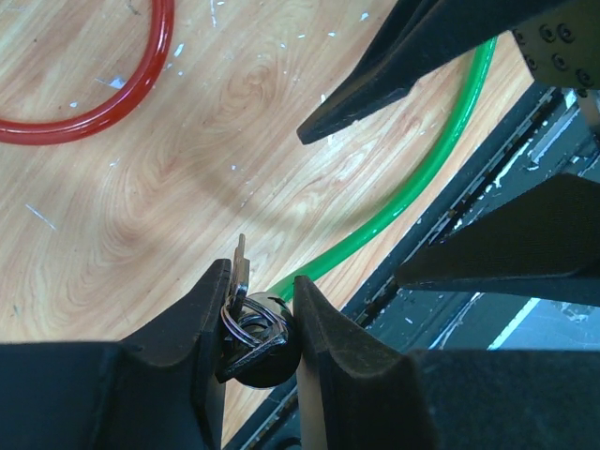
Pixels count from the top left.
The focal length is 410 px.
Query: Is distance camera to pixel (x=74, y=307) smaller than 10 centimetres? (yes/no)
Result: no
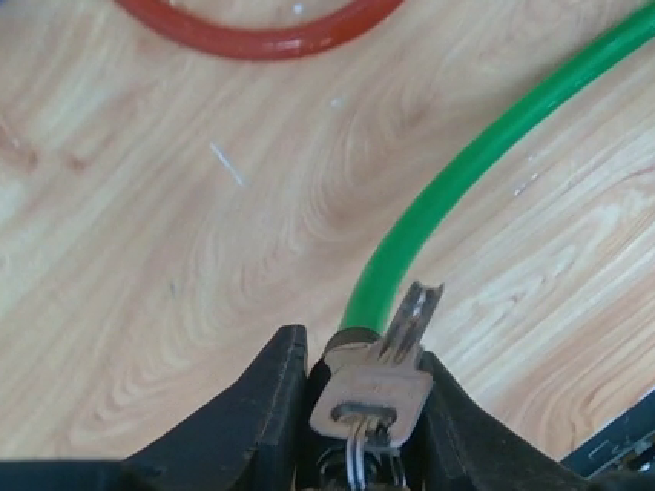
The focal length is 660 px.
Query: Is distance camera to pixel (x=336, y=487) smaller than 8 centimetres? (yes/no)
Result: no
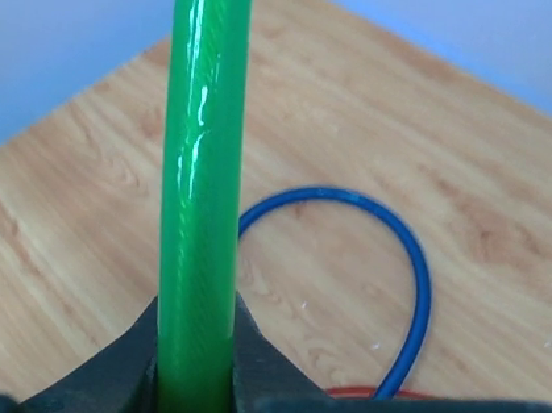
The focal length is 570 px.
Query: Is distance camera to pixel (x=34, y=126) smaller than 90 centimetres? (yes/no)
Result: yes
